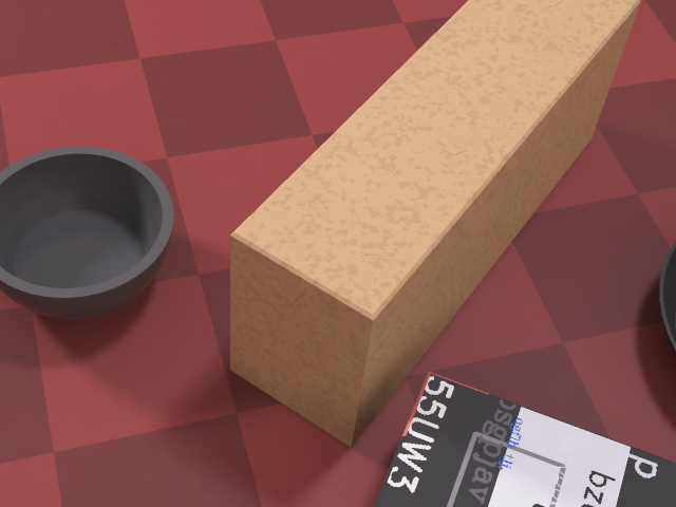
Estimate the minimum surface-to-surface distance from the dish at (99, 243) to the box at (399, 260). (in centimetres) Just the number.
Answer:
2.8
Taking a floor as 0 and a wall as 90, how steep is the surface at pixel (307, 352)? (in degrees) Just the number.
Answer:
90
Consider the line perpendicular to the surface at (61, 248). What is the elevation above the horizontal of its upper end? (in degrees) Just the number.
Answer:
90
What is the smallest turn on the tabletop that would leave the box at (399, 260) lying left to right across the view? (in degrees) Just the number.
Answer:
56
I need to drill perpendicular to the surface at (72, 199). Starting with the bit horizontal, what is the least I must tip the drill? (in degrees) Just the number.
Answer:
29
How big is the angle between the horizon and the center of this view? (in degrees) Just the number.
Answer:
51
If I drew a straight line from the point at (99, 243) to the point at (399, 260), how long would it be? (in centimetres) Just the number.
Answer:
10.4
